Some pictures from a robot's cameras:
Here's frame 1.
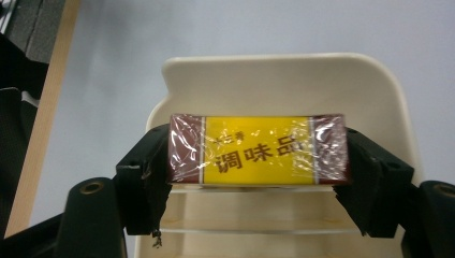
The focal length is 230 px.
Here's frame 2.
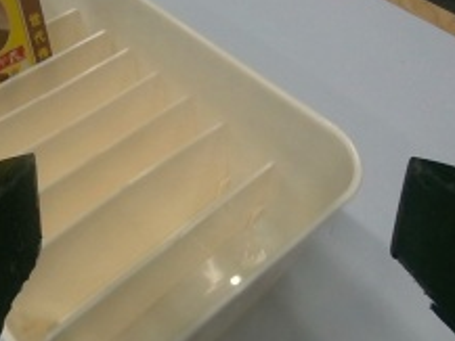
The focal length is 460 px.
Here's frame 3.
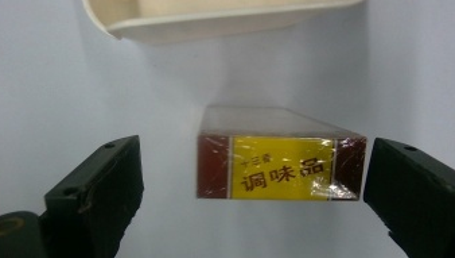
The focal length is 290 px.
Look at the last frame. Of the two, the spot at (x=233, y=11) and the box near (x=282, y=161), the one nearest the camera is the box near (x=282, y=161).
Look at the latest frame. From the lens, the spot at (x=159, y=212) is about 0.227m away.
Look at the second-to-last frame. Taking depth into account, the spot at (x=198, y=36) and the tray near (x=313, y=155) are 0.077m apart.
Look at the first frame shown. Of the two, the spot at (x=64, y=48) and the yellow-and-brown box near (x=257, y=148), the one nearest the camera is the yellow-and-brown box near (x=257, y=148).
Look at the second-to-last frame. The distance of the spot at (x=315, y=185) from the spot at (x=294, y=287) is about 0.070m.
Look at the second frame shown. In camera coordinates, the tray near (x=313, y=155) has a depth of 0.198m.
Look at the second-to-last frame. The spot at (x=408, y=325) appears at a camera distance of 0.240m.
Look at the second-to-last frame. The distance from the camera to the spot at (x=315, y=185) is 0.203m.
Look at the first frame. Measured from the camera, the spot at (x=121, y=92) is 0.224m away.
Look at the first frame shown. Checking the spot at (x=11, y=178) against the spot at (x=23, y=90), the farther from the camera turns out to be the spot at (x=23, y=90).
